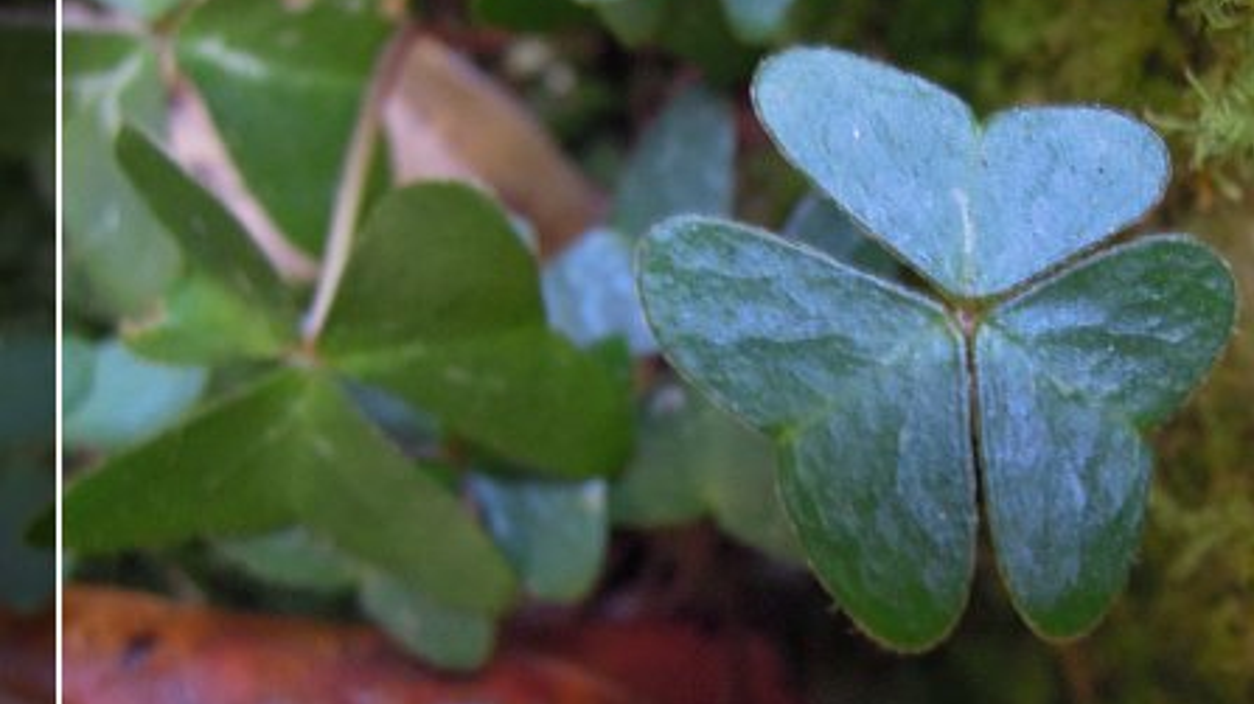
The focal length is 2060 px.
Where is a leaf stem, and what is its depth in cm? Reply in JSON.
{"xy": [354, 183], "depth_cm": 14.2}
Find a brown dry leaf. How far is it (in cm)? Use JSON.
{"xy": [483, 144], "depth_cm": 16.6}
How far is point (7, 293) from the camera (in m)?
0.167
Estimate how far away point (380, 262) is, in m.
0.125
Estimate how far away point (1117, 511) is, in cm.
10.9
